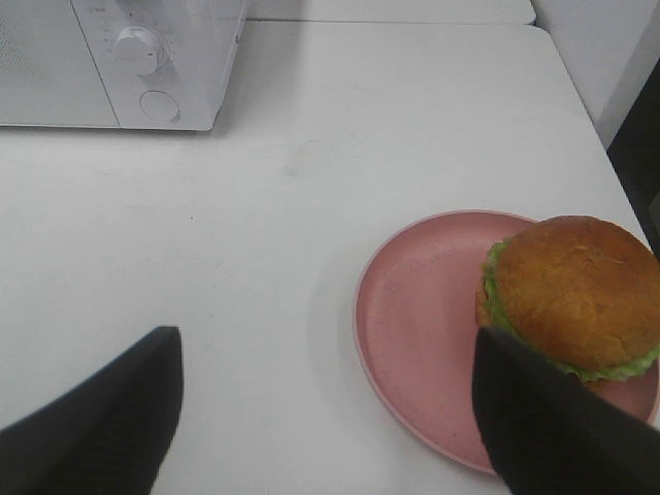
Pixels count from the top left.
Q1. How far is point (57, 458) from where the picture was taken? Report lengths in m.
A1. 0.07

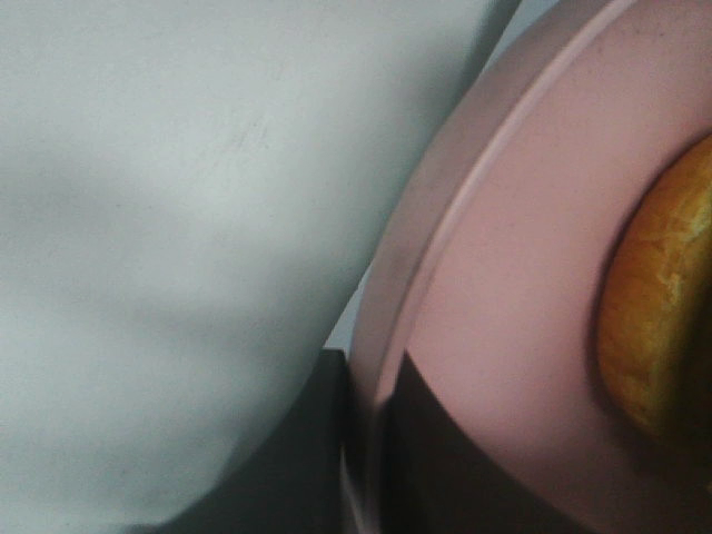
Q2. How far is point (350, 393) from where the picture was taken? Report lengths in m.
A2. 0.10

